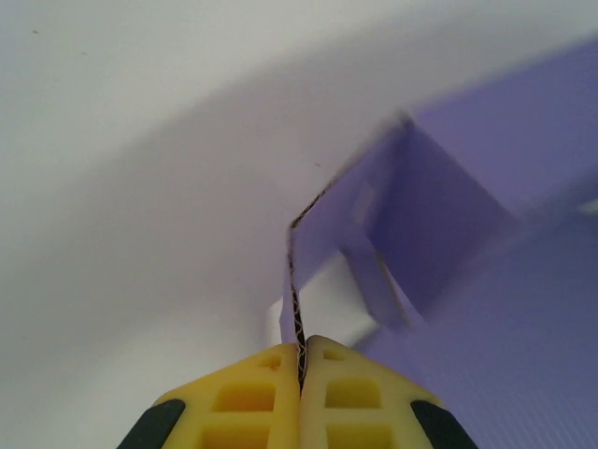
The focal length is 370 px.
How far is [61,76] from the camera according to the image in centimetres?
17.7

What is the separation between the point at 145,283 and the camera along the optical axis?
168mm

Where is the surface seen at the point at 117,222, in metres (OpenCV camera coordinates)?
(-0.083, -0.001, 0.170)

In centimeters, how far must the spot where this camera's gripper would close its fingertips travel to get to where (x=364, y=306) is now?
9.8

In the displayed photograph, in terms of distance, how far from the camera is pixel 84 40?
0.599ft

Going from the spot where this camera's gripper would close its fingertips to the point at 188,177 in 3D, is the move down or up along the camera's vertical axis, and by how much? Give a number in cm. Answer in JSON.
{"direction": "up", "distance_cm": 5.8}

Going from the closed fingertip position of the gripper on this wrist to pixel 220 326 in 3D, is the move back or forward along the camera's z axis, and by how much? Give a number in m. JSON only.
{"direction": "forward", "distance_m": 0.078}

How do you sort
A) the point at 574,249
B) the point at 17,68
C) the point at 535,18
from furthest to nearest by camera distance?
1. the point at 535,18
2. the point at 574,249
3. the point at 17,68

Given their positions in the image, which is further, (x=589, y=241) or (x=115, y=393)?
(x=589, y=241)

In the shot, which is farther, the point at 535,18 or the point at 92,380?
the point at 535,18

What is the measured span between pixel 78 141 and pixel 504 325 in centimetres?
23.6

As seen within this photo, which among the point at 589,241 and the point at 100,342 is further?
the point at 589,241

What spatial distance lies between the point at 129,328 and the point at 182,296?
2.7 centimetres

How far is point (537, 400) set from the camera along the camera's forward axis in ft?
0.62

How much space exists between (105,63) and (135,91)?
0.02 metres

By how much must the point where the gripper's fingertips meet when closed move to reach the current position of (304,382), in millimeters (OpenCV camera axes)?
(0, -4, -23)

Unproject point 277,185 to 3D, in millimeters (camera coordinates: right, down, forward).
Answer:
(-9, -20, 188)

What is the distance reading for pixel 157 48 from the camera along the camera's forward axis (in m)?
0.19

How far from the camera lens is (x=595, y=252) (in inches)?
8.34

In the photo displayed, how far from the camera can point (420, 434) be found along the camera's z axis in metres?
0.05

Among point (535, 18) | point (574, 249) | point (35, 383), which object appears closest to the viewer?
point (35, 383)

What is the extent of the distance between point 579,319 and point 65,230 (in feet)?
0.89

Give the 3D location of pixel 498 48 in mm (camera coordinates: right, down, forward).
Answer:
(129, -112, 230)

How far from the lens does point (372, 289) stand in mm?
187

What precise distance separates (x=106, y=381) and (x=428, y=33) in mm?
255

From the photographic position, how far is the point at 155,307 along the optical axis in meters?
0.17

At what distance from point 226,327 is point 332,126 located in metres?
0.12
